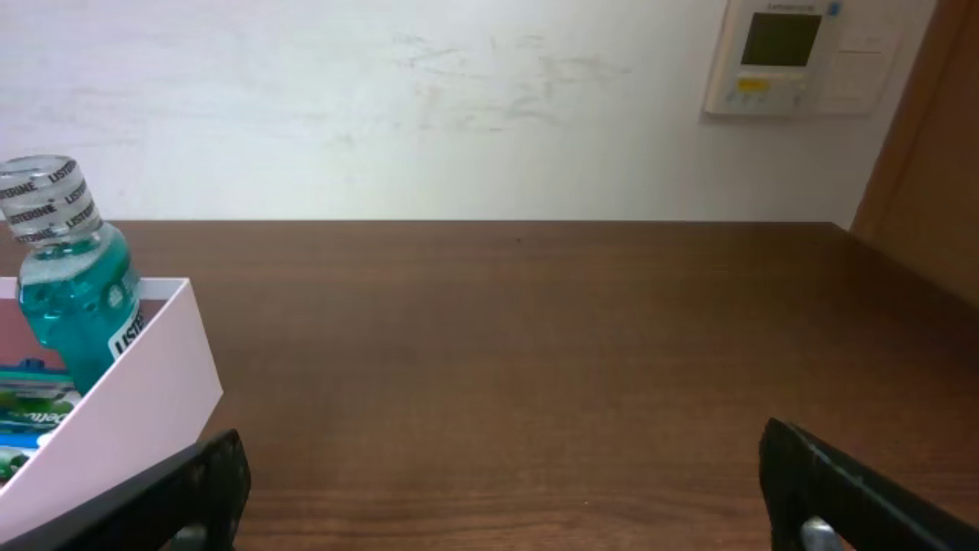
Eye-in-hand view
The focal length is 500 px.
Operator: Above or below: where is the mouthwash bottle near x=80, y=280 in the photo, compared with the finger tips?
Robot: Above
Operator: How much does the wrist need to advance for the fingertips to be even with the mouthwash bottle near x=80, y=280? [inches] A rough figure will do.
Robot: Approx. 5 inches
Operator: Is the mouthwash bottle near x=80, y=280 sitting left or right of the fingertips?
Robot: Left
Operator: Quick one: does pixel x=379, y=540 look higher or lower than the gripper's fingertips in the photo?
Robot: Lower
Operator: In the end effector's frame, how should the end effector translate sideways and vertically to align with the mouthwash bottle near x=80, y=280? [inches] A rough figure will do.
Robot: Left: 7 inches; down: 1 inch
